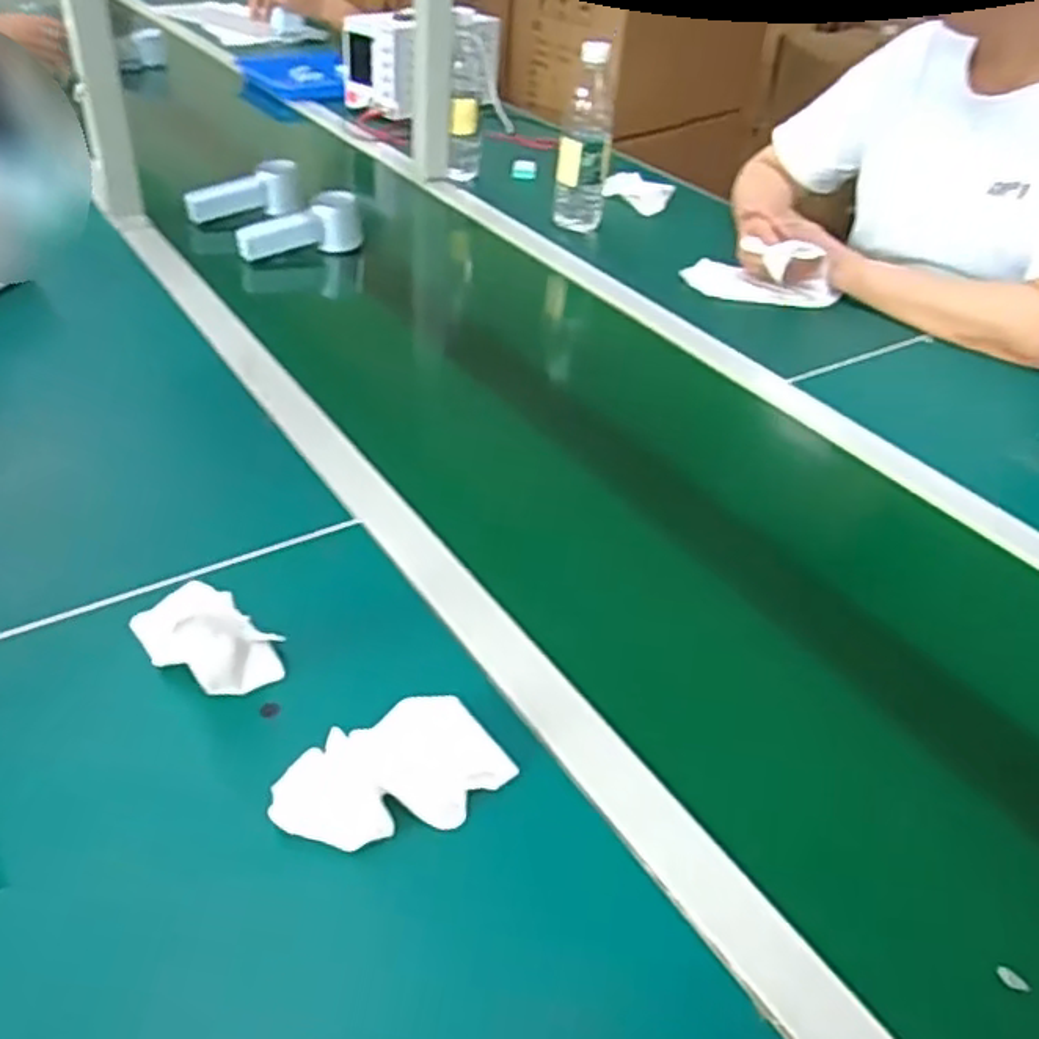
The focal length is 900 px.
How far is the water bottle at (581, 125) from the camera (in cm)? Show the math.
Edges: (597, 39), (574, 233)
Real span ≈ 25.7 cm
Span in the image = sqrt((597 - 574)^2 + (233 - 39)^2) = 195 px
Depth = focal length * real span / span in the image = 900 * 25.7 / 195 = 118.6 cm
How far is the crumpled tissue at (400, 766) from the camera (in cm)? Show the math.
Edges: (274, 826), (490, 737)
Real span ≈ 12.8 cm
Span in the image = sqrt((490 - 274)^2 + (826 - 737)^2) = 234 px
Depth = focal length * real span / span in the image = 900 * 12.8 / 234 = 49.2 cm
